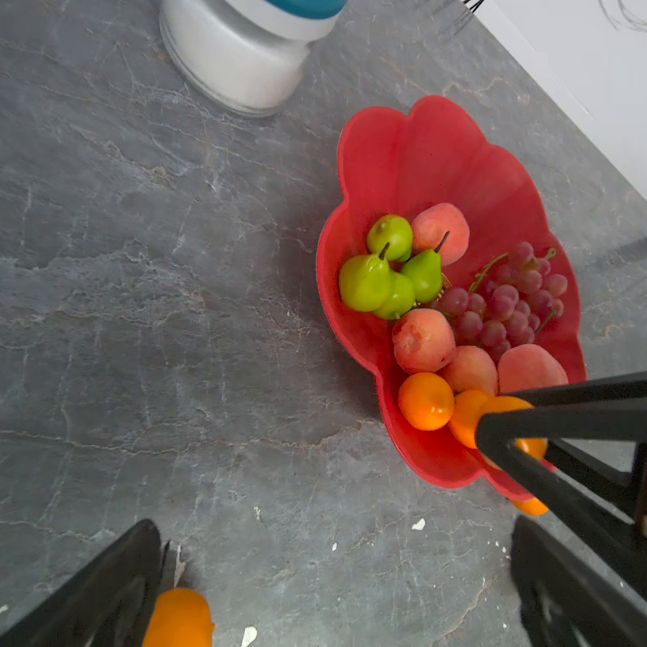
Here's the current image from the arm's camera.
Which side of the image has the loose orange ball located at (179, 619) in it, right or left?

left

In a left-to-right scan of the image, is the loose orange ball located at (179, 619) met before or after the midpoint?

before

